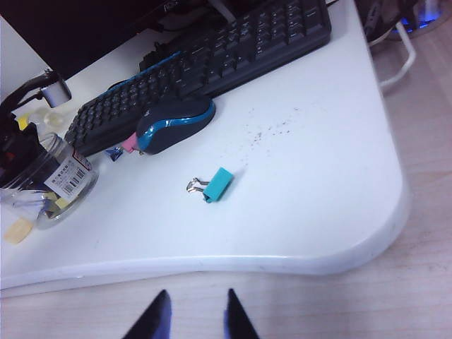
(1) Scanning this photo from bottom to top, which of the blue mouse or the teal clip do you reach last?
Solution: the blue mouse
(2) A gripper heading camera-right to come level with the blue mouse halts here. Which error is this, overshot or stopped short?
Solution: overshot
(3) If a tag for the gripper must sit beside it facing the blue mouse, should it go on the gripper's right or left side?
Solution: left
